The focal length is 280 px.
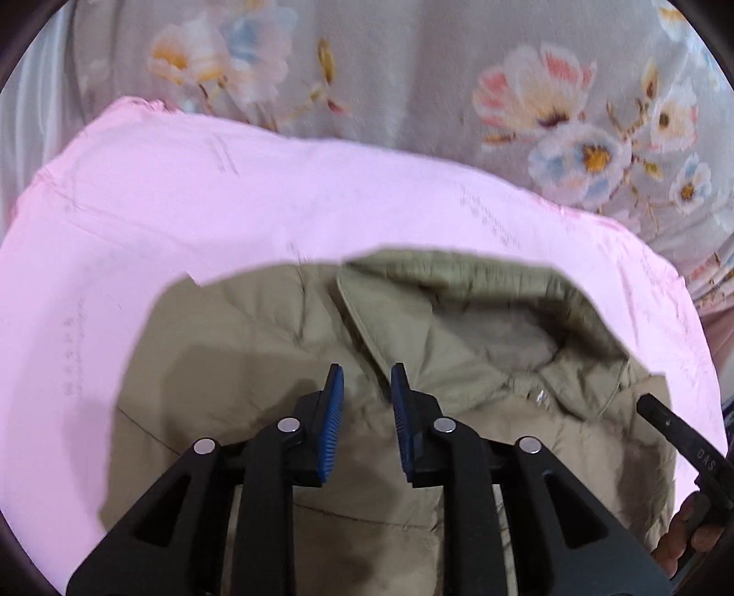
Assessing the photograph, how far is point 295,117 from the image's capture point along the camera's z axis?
0.356m

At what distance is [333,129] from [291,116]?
69mm

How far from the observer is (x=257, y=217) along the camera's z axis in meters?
0.239

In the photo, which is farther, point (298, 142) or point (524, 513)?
point (298, 142)

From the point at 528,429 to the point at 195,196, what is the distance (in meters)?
0.327

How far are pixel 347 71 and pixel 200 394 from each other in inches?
15.67

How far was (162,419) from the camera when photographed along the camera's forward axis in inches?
3.76

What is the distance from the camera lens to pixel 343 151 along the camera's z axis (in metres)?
0.355

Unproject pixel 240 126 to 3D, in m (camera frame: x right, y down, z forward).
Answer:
(-0.188, -0.255, 0.334)

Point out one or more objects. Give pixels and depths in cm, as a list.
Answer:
- grey floral bedspread (458, 68): 26.8 cm
- olive quilted hooded jacket (257, 348): 13.4 cm
- pink sheet (183, 193): 21.9 cm

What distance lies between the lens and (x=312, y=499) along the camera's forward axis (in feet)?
0.327

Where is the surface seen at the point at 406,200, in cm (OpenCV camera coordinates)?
(4.4, -10.9, 30.0)

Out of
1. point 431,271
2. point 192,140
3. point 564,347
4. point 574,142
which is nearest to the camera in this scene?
point 431,271

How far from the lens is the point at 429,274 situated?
15.9 cm

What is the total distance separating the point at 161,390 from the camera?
10.3 centimetres

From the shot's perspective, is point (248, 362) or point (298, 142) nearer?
point (248, 362)

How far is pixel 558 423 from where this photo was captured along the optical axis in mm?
144

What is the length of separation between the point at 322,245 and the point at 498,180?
1.138ft
